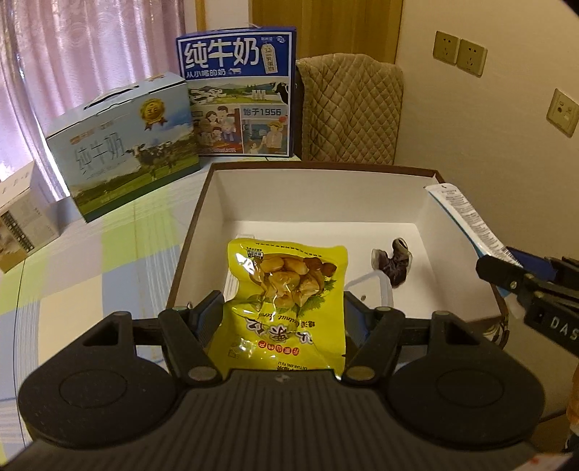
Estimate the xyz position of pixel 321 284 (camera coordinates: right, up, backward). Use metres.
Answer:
(0.023, -0.032, -0.153)

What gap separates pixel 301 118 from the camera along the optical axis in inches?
24.60

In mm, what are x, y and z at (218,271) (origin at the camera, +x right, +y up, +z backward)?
(-89, -57, -367)

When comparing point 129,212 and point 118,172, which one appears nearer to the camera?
point 118,172

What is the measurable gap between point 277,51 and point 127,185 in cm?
37.3

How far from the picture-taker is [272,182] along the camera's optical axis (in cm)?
38.4

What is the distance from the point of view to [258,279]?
15.3cm

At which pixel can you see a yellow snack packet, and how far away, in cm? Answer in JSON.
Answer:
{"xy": [286, 301], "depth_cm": 14.5}

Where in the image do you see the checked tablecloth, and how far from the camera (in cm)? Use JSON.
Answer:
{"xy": [108, 254], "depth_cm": 39.1}

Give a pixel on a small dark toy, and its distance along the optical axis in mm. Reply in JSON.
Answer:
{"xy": [394, 261], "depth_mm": 356}

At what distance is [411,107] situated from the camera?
0.742 metres

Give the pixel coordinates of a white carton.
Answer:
(21,217)

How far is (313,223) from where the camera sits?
0.442m

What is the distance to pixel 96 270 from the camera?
0.366 meters

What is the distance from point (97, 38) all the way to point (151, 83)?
95.1 cm

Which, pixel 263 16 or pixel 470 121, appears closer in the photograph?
pixel 263 16

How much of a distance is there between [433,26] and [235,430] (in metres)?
0.904

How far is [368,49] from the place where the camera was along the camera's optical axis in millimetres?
629

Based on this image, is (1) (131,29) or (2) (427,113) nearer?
(2) (427,113)

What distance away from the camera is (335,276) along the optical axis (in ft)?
0.518

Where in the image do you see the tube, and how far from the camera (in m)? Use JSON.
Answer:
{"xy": [466, 221], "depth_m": 0.177}

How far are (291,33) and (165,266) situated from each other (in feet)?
1.441

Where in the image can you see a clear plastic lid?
(372, 290)
